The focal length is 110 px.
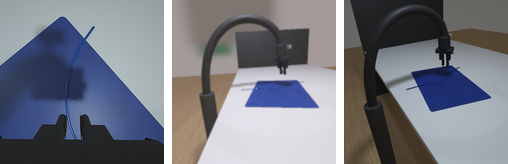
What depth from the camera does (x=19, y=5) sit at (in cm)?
25.7

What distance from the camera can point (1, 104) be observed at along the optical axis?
23.8cm

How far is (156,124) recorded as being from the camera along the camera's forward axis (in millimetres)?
266

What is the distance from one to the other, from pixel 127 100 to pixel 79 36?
195mm

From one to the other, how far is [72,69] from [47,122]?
14.0cm

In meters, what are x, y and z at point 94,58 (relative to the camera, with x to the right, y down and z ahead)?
(0.029, -0.058, 0.263)

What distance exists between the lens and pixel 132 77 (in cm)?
27.1

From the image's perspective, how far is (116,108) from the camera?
26.1cm

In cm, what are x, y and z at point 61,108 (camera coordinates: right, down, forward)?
(-4.8, 6.3, 24.9)

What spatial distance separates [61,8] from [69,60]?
0.136 m

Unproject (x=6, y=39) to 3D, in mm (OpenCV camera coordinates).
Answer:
(-186, -105, 250)

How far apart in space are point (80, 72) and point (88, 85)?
0.121 ft

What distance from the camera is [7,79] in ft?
0.795

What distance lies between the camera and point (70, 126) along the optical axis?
0.244 meters

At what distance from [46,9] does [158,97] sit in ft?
1.159

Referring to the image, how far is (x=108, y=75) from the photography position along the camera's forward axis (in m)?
0.264

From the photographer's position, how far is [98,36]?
0.270 metres

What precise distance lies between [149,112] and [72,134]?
0.192 metres
